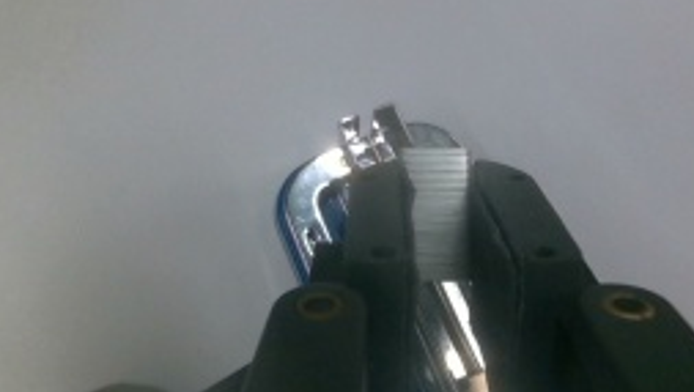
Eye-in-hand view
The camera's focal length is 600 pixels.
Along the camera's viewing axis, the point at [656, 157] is 18 centimetres out.
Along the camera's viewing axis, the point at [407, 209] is 9 centimetres out.
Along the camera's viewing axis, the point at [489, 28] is 20 centimetres out.
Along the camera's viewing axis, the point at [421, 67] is 19 centimetres out.
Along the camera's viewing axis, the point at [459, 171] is 9 centimetres out.
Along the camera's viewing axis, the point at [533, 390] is 7 centimetres out.
